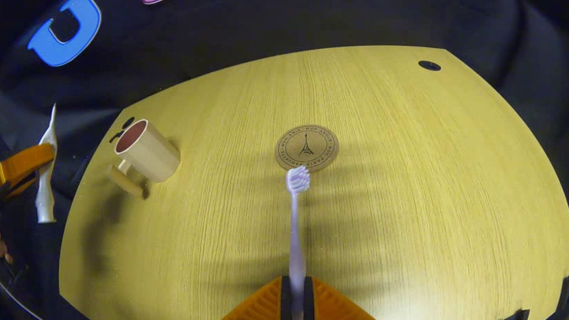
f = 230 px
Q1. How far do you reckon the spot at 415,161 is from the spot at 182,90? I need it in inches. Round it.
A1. Between the spot at 415,161 and the spot at 182,90, the distance is 24 inches.

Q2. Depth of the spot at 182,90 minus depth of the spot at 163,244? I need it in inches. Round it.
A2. The depth gap between the spot at 163,244 and the farther spot at 182,90 is 12 inches.

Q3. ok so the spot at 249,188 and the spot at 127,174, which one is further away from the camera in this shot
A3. Comparing the spot at 127,174 and the spot at 249,188, the more distant object is the spot at 127,174.

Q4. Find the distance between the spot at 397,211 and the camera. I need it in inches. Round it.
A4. The camera sees the spot at 397,211 at a depth of 9 inches.

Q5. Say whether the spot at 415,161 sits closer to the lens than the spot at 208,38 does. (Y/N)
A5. Y

